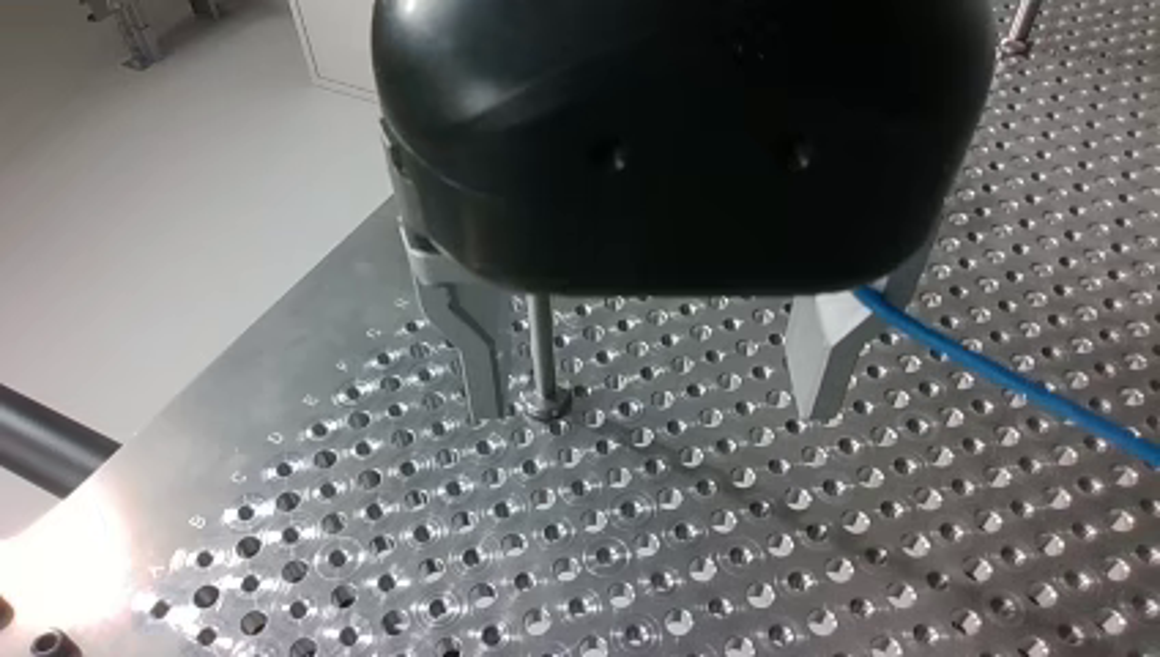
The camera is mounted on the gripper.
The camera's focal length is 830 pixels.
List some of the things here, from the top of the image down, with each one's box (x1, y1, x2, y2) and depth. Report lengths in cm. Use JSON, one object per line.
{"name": "metal rod", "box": [525, 293, 558, 402], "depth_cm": 28.3}
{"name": "metal rod", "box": [0, 386, 120, 498], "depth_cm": 34.9}

